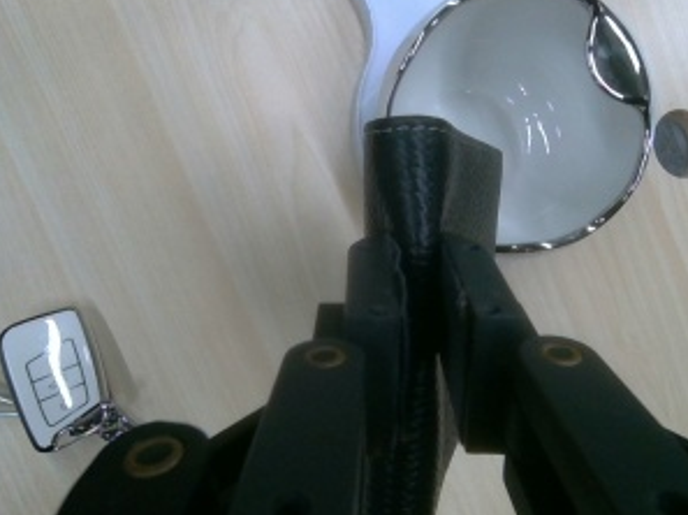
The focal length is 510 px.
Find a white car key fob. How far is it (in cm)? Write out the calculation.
Location: (49, 351)
Opposite edges: (30, 317), (81, 434)
Span in pixels = √((81 − 30)² + (434 − 317)²) = 128 px
True span ≈ 6.4 cm
Distance = focal length × true span ÷ span in pixels = 510 × 6.4 ÷ 128 = 25.5 cm
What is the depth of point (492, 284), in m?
0.084
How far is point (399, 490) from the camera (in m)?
0.097
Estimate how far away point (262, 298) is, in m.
0.297
